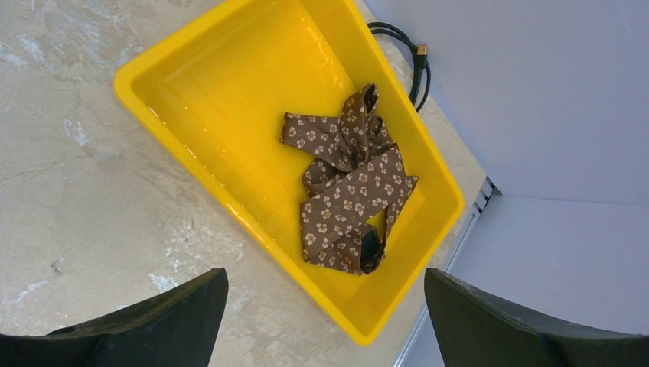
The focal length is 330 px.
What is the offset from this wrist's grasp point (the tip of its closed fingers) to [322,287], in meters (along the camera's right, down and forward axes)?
(-0.008, 0.090, 0.277)

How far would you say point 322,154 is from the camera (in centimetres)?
37.5

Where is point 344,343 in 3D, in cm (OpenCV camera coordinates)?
(1.8, 21.2, 45.0)

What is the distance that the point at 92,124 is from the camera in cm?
28.8

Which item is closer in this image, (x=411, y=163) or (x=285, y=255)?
(x=285, y=255)

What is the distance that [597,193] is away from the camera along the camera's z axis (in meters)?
0.504

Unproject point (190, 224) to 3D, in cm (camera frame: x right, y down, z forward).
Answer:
(-14.2, 3.7, 33.7)

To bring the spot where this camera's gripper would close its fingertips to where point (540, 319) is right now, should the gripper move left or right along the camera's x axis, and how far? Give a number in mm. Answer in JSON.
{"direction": "right", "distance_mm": 55}

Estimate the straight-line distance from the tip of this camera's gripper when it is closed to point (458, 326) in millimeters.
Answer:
59

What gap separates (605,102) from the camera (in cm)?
38.6

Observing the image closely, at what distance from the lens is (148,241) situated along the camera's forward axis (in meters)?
0.317

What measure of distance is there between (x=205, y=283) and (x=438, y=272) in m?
0.086

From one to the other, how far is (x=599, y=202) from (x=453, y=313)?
1.826ft

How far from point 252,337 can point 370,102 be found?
31.2cm

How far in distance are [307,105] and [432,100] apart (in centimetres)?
22.5

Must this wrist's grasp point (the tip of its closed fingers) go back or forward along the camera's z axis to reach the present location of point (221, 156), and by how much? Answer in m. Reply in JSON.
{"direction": "forward", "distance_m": 0.202}

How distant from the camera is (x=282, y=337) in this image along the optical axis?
0.399 m

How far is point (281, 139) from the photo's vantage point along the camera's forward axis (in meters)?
0.368

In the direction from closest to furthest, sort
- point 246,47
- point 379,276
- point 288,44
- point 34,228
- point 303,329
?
point 34,228 < point 246,47 < point 288,44 < point 303,329 < point 379,276

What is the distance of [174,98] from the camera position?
0.320m

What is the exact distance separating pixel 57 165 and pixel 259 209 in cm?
18.4

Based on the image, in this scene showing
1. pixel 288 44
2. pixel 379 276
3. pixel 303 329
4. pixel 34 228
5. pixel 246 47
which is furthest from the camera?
pixel 379 276

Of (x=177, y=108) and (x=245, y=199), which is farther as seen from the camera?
(x=245, y=199)

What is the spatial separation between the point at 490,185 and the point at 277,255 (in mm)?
485

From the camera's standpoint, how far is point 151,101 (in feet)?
1.005

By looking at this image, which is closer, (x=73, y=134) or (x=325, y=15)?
(x=73, y=134)

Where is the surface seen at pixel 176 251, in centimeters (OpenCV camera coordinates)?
(-15.4, 6.4, 33.1)
